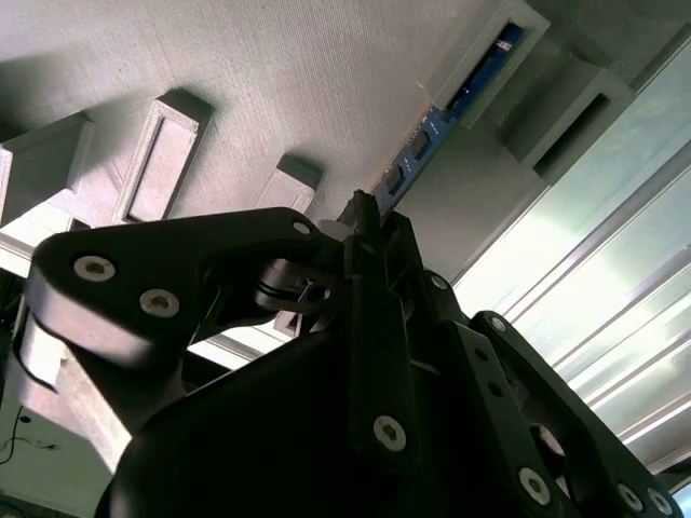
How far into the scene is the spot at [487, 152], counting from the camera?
That's 16.2 centimetres.
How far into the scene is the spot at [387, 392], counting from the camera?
That's 7.2 centimetres.
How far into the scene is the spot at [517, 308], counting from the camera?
That's 20.8 centimetres.
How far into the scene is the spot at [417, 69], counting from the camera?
That's 14.7 centimetres.
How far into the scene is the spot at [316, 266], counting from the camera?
That's 11.3 centimetres.
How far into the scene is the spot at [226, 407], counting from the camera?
That's 6.6 centimetres.
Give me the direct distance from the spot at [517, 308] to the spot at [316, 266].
Roughly 13.3 centimetres in a straight line.
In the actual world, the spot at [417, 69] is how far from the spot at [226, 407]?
About 12.7 centimetres, straight-line.
